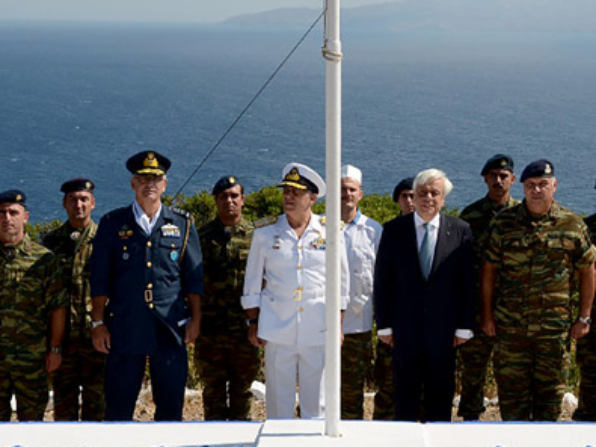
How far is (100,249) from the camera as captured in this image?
276 inches

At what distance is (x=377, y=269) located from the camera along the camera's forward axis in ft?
23.3

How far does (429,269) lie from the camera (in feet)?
22.9

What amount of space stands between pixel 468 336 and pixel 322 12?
8.74ft

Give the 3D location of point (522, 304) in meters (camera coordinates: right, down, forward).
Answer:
(1.45, 0.52, 7.05)

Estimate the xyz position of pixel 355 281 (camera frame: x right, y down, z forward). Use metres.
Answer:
(0.39, 0.39, 7.43)

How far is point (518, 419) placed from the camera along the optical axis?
7228 mm

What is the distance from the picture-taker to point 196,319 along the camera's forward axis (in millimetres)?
7235

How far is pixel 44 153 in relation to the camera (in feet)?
215

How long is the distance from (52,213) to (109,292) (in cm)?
3859

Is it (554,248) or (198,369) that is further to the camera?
(198,369)

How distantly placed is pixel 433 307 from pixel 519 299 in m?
0.57

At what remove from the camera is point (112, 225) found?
22.9 ft

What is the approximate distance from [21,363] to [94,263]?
814 mm

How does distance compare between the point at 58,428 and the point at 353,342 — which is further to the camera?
the point at 353,342

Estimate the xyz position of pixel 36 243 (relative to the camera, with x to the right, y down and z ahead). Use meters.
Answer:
(-1.75, 0.13, 7.46)

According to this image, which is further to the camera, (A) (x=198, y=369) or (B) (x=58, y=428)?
(A) (x=198, y=369)

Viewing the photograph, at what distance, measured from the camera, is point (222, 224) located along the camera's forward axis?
792 cm

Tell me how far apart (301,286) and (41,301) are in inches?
65.8

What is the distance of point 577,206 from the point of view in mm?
41753

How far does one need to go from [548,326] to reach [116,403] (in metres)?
2.80
